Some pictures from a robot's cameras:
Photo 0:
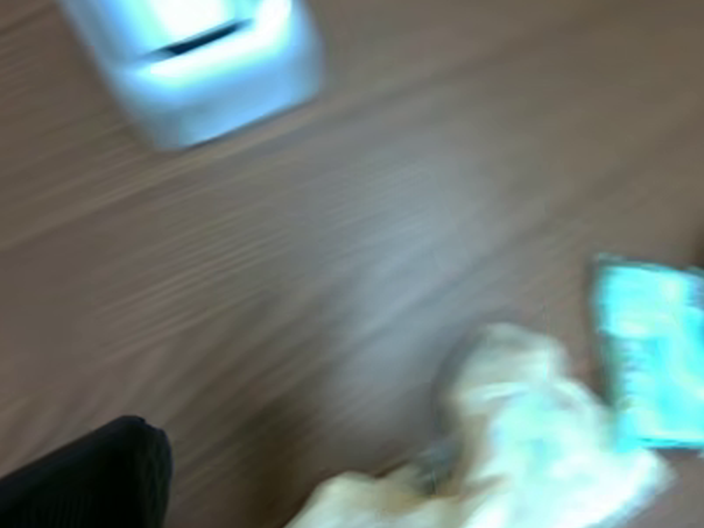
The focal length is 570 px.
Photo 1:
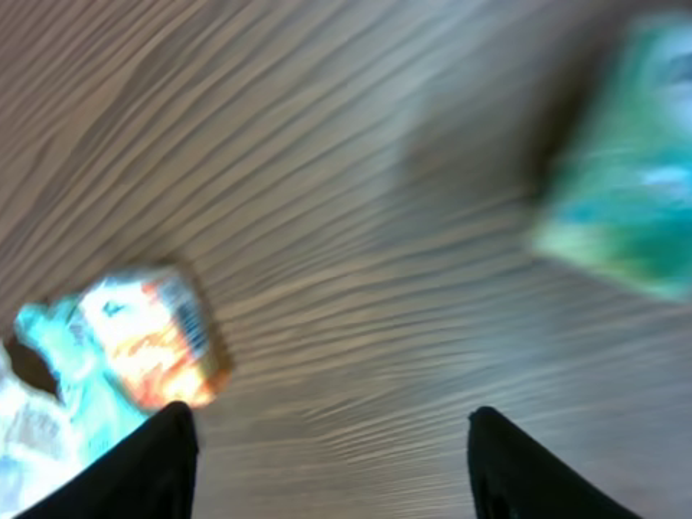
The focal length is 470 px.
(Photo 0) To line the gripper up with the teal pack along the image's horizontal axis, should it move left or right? Right
